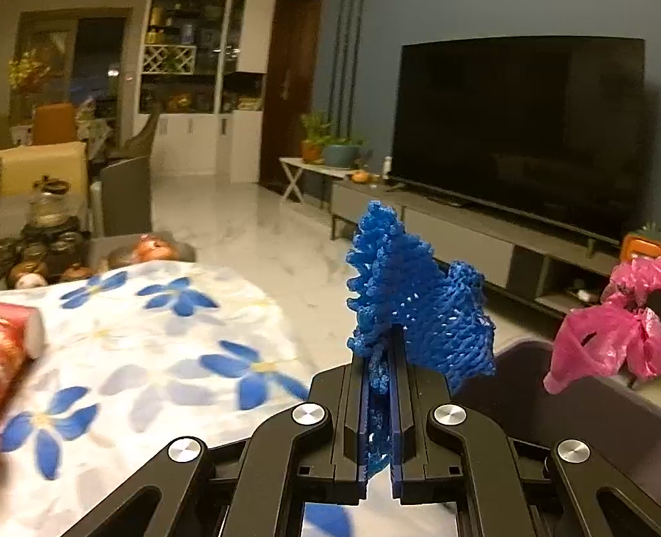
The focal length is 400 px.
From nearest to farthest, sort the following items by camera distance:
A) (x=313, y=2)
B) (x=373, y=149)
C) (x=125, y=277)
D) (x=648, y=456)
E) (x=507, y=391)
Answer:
1. (x=648, y=456)
2. (x=507, y=391)
3. (x=125, y=277)
4. (x=373, y=149)
5. (x=313, y=2)

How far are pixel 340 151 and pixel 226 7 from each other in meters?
3.340

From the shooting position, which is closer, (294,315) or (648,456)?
(648,456)

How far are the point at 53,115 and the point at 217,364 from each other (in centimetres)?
310.2

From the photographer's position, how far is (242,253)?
2.292 metres

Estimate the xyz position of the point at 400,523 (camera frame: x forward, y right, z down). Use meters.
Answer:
(0.206, 0.037, 0.158)

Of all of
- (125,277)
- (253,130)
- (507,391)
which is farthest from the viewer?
(253,130)

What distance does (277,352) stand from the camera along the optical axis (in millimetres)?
374

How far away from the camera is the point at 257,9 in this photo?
388.5 centimetres

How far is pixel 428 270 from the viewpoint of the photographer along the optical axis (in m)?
0.122

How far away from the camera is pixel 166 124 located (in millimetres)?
4482

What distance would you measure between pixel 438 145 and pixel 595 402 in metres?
1.884

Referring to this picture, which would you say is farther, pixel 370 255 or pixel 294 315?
pixel 294 315

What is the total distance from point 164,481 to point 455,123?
2.090 meters

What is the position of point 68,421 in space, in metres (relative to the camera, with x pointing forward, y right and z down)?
(0.243, -0.206, 0.120)

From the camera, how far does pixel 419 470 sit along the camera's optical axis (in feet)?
0.226

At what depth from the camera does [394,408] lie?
0.085 metres

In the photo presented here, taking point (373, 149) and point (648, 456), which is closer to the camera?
point (648, 456)

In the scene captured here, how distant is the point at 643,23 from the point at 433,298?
185.5 centimetres

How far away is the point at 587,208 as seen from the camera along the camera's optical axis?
1356mm

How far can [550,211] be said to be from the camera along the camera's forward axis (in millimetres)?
1520

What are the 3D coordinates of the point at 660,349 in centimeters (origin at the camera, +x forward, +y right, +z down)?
(13.9, 15.5, 4.3)

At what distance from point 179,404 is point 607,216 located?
1.594 meters
